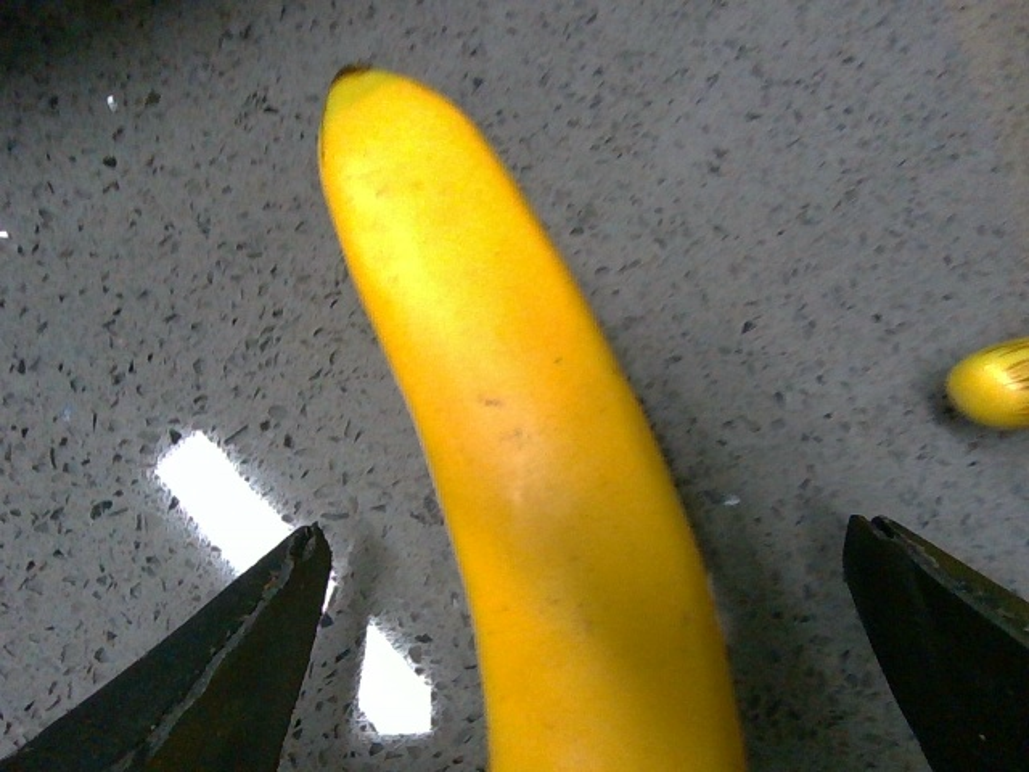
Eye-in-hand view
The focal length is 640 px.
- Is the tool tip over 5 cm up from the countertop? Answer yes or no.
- No.
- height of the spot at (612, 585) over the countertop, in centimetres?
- ~4 cm.
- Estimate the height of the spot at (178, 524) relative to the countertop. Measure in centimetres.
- ~0 cm.
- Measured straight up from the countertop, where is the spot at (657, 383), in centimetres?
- ~0 cm.
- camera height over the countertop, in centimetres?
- ~12 cm.
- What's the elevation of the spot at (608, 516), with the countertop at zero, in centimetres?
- ~4 cm.
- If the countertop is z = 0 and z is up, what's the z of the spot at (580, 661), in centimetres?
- ~4 cm.
